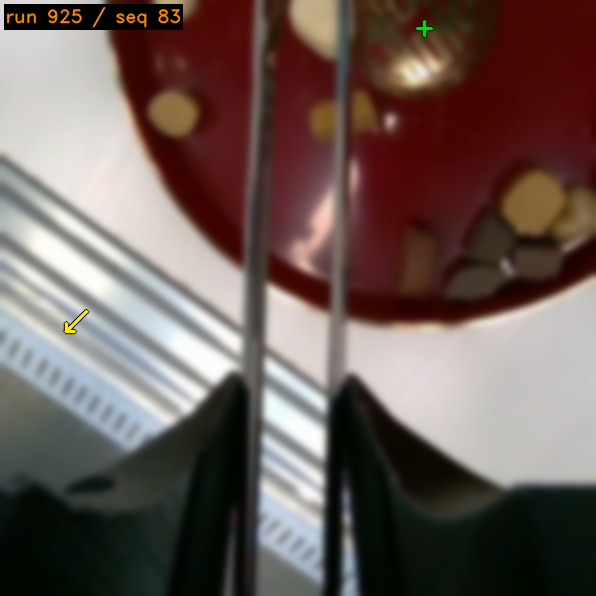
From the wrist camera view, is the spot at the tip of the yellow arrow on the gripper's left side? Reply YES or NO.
YES
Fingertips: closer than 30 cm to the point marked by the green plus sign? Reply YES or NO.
YES
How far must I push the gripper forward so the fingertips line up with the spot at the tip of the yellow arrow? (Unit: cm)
Roughly 14.0 cm
